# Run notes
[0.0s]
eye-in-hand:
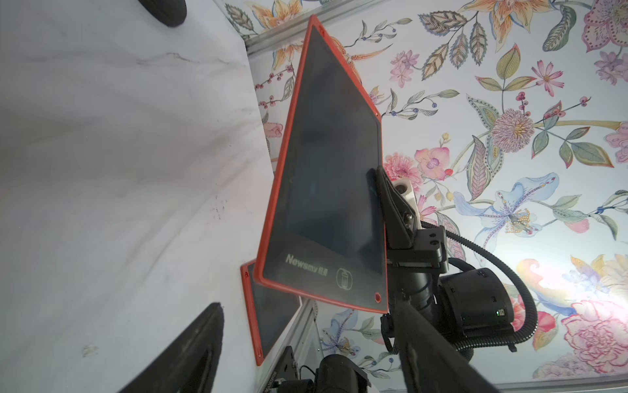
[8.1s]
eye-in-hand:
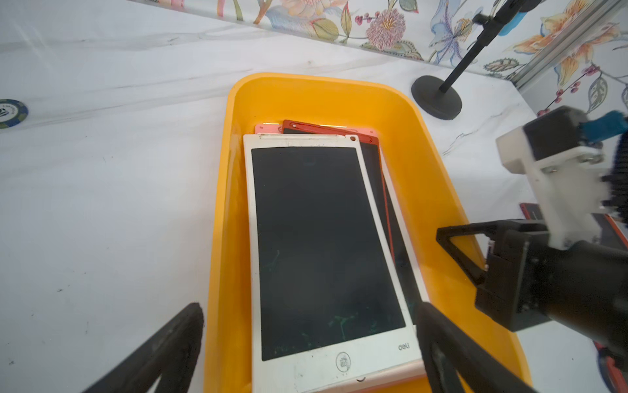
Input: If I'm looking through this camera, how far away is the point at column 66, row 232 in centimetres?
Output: About 21.0 centimetres
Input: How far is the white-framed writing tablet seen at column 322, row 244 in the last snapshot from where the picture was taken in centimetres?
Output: About 23.6 centimetres
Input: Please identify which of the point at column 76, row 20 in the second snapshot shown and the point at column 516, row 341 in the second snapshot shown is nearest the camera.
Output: The point at column 516, row 341 in the second snapshot shown
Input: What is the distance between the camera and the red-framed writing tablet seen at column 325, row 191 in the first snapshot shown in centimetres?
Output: About 15.2 centimetres
